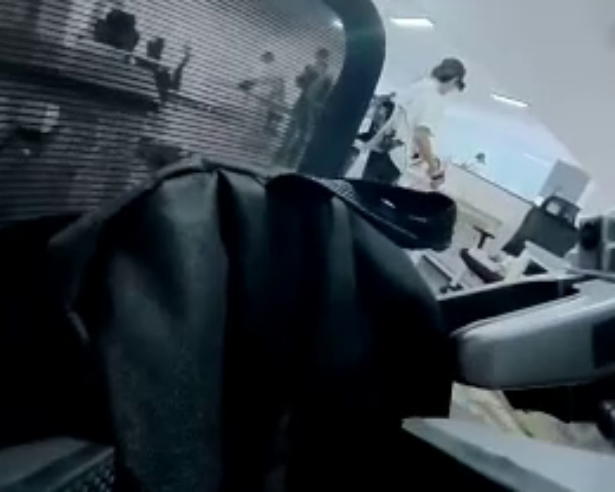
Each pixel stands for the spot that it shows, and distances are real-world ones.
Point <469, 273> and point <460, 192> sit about 0.84 metres from each other.
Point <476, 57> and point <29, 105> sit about 4.19 metres from each other.
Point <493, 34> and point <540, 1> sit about 0.57 metres from each other.
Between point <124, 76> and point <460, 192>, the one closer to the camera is point <124, 76>.
